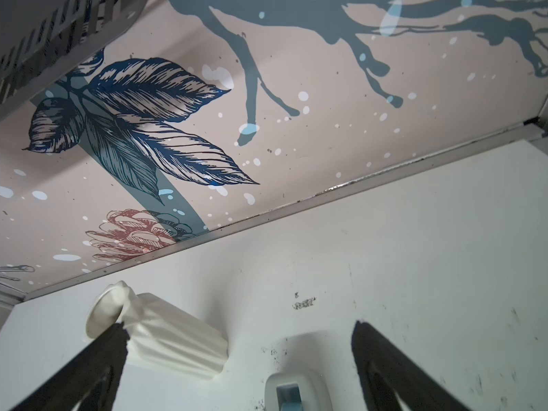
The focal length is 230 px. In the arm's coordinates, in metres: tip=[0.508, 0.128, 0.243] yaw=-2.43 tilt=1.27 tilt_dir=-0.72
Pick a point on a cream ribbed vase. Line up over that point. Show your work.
Cream ribbed vase: at (174, 344)
Going straight down, the gripper lands at: (322, 398)
Gap right in the image ≈ -0.125 m
Gap up in the image ≈ 0.038 m
Image right, in the arm's axes = (cos(yaw), sin(yaw)) = (cos(-2.43), sin(-2.43)) = (-0.757, -0.653)
Image up, in the arm's axes = (-sin(yaw), cos(yaw)) = (0.653, -0.757)
Move = gap right × image right + gap up × image up = -0.125 × (-0.757, -0.653) + 0.038 × (0.653, -0.757) = (0.119, 0.053) m
Target = tip + move = (0.508, 0.128) + (0.119, 0.053) = (0.627, 0.181) m
Distance to move = √(0.119² + 0.053²) = 0.130 m
Lined up before moving (within 0.02 m)? 0.130 ≥ 0.02, so no
